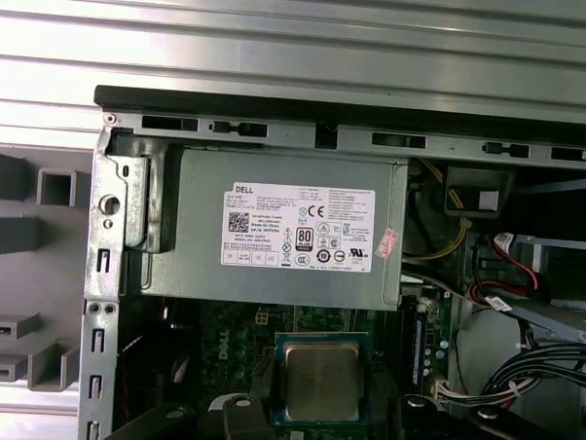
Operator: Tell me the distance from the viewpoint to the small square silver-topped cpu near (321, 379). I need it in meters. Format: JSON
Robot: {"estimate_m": 0.151}
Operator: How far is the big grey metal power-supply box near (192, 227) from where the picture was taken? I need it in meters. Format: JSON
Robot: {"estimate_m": 0.197}
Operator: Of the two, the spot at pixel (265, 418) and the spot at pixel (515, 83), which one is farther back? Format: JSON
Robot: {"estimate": "spot at pixel (515, 83)"}
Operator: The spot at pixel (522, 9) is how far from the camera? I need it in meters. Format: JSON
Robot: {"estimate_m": 0.358}
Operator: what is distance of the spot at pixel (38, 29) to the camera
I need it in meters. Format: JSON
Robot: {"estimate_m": 0.352}
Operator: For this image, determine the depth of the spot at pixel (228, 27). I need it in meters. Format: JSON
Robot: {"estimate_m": 0.354}
